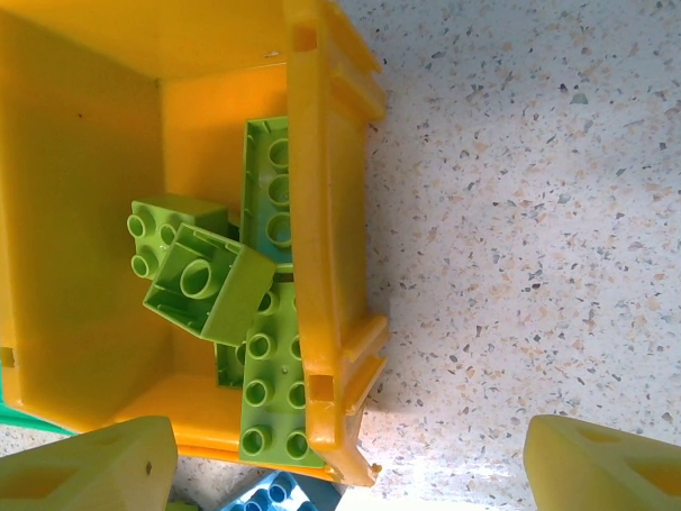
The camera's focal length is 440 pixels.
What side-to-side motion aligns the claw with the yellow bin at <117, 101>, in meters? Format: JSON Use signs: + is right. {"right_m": -0.10}
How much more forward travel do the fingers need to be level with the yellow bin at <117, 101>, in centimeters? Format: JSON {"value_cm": 13}
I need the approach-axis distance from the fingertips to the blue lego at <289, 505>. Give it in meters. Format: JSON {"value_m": 0.06}
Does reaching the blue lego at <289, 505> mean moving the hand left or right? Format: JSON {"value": "left"}
